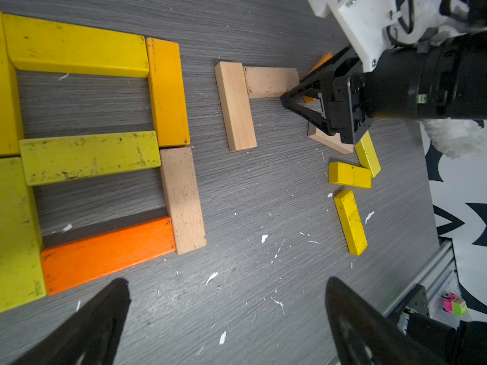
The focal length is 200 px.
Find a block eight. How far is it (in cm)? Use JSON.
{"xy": [89, 156], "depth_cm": 15.3}
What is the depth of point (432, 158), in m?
0.53
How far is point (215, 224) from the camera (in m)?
0.22
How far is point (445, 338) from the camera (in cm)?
31.5
